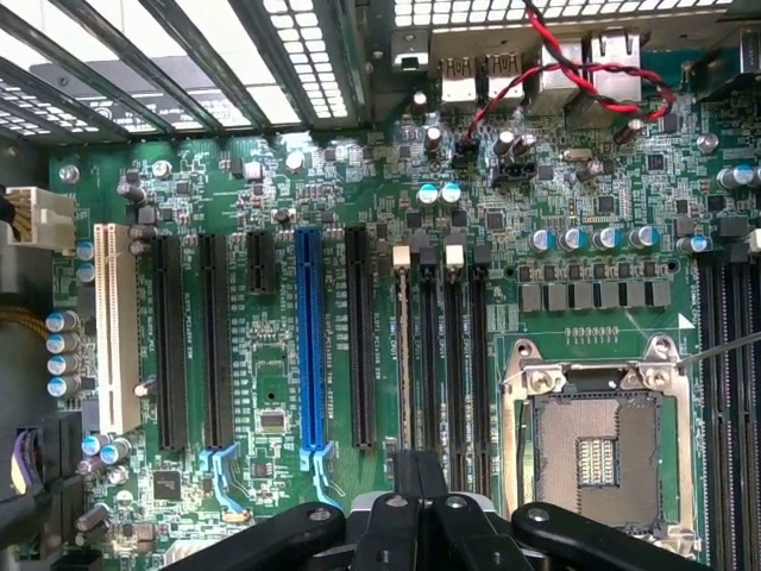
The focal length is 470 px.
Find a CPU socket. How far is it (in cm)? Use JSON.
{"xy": [595, 452], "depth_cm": 19.2}
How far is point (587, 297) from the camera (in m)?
0.188
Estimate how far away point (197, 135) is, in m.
0.200
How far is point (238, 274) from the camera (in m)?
0.201
